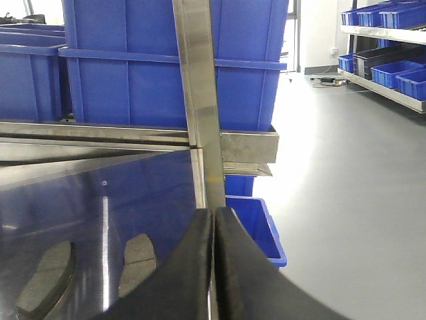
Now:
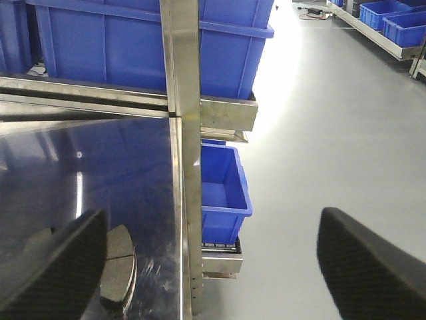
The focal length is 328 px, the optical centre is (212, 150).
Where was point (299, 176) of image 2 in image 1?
[335, 233]
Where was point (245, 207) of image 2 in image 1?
[278, 256]
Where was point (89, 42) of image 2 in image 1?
[114, 87]
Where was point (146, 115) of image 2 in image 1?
[168, 150]
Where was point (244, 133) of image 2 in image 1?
[267, 165]
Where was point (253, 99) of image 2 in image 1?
[274, 131]
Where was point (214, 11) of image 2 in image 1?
[227, 50]
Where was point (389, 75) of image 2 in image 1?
[413, 129]
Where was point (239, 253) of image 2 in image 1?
hidden
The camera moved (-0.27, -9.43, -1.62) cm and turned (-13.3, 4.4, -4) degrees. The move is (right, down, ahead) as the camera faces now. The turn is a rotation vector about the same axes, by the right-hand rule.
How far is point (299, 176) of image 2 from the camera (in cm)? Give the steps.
Same point in image 1: (335, 233)
Lens distortion: small
Corrected for the turn = (335, 233) rotated by (13.3, -4.4, 4) degrees = (300, 161)
Disparity in y = 161 − 176 = -15 px
Pixels from centre = 161 − 150 = 11 px
Depth = (focal length × move down − pixels from centre × move ahead) ÷ disparity = (328 × (-9.43) − 11 × (-1.62)) ÷ (-15) = (-3093.04 − (-17.82)) ÷ (-15) = -3075.22 ÷ (-15) = 205.0 cm
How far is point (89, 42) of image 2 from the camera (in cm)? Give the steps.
Same point in image 1: (114, 87)
Lens distortion: small
Corrected for the turn = (114, 87) rotated by (13.3, -4.4, 4) degrees = (85, -9)
Disparity in y = -9 − 42 = -51 px
Pixels from centre = -9 − 150 = -159 px
Depth = (focal length × move down − pixels from centre × move ahead) ÷ disparity = (328 × (-9.43) − (-159) × (-1.62)) ÷ (-51) = (-3093.04 − 257.58) ÷ (-51) = -3350.62 ÷ (-51) = 65.7 cm
